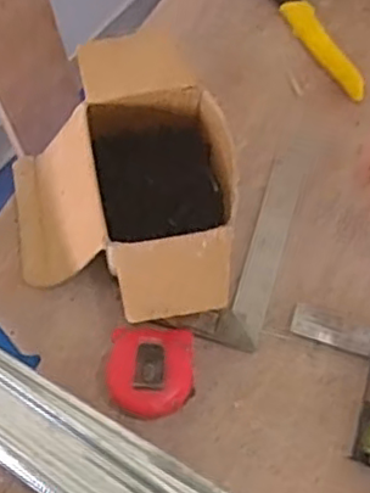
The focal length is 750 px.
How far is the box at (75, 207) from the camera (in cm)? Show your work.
Opposite edges: (134, 35), (134, 321)
True size ≈ 22.2 cm
Size in the image = 321 - 35 = 286 px
Depth = focal length · true size / size in the image = 750 · 22.2 / 286 = 58.2 cm
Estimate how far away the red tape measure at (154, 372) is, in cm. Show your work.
Opposite edges: (149, 324), (149, 419)
True size ≈ 7.0 cm
Size in the image = 419 - 324 = 95 px
Depth = focal length · true size / size in the image = 750 · 7.0 / 95 = 55.3 cm
